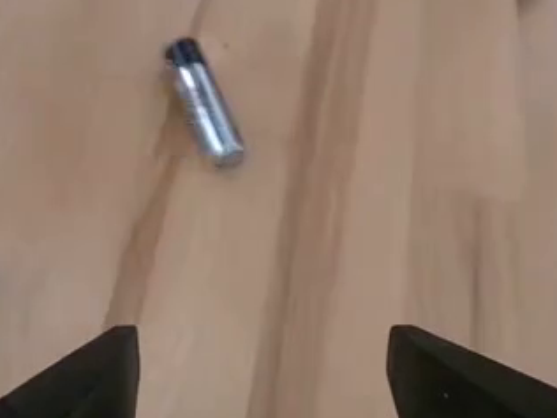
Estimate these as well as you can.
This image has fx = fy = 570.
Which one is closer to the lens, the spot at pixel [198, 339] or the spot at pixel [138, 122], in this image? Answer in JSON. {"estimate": "spot at pixel [198, 339]"}
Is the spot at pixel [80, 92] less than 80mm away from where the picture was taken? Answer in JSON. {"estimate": false}
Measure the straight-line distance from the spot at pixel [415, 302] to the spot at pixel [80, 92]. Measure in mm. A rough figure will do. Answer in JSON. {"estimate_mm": 140}
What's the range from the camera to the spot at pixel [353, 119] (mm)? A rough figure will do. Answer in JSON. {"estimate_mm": 231}
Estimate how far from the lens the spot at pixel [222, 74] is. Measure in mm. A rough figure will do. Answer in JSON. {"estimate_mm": 224}
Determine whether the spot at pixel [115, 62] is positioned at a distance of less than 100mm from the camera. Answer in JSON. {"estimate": false}
